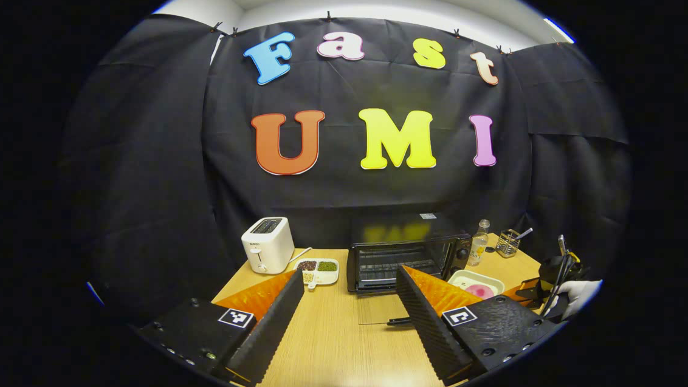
Could you work out the distance between the spot at pixel (307, 130) and the spot at pixel (439, 319) (inches)?
30.3 inches.
Quick one: the spot at pixel (249, 265) nearer the lens than the spot at pixel (439, 319)?
Nope.
Which of the two, the spot at pixel (375, 144) or the spot at pixel (350, 253), is further from the camera?
The spot at pixel (375, 144).
Work out how far the spot at pixel (304, 232) is from the camera's viewpoint. I need it in inches.
30.9 inches.
